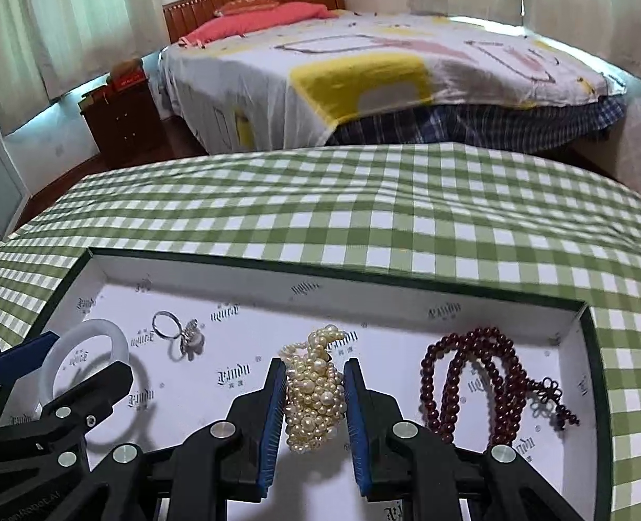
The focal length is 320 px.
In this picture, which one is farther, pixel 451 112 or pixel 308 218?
pixel 451 112

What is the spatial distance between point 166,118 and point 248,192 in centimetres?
218.3

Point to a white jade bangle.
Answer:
(115, 341)

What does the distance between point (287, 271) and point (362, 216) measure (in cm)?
8.0

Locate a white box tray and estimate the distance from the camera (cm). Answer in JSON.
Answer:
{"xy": [573, 329], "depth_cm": 12.9}

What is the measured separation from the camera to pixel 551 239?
0.635 feet

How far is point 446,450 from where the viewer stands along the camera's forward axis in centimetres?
6.4

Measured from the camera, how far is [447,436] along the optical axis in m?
0.116

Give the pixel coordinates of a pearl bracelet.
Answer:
(315, 401)

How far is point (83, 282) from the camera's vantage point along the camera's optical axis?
0.202 meters

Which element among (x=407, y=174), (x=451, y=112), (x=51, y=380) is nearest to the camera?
(x=51, y=380)

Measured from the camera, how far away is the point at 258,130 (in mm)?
508

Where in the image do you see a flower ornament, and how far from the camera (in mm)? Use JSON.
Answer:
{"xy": [179, 333], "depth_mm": 182}

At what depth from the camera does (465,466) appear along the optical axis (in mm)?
62

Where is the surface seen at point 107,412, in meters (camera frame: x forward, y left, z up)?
(0.107, 0.093, -0.064)

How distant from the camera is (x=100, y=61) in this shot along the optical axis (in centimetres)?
147.1

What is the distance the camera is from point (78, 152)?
1.799m

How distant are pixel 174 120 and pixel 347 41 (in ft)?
6.329

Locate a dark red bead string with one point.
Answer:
[473,385]

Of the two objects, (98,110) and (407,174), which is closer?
(407,174)

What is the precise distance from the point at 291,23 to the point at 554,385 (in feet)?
6.859

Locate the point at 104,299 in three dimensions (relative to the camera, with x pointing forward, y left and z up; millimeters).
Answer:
(211, 169, -27)
